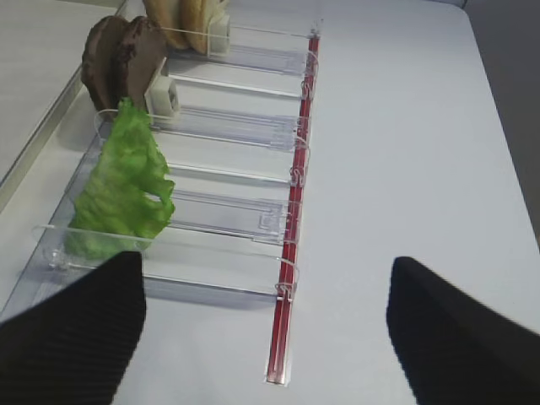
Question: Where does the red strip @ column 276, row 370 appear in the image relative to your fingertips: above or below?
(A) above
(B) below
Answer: (B)

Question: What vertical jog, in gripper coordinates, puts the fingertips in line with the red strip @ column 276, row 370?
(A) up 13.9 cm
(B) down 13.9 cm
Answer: (B)

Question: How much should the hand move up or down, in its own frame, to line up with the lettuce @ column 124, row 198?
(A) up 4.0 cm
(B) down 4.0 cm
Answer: (B)

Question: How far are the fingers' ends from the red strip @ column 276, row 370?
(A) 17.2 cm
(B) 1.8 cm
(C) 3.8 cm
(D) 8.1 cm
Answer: (A)

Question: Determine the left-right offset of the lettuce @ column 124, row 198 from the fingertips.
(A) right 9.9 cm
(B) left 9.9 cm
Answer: (B)

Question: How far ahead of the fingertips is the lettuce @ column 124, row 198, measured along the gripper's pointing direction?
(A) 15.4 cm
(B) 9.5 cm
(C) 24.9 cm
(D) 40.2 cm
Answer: (A)

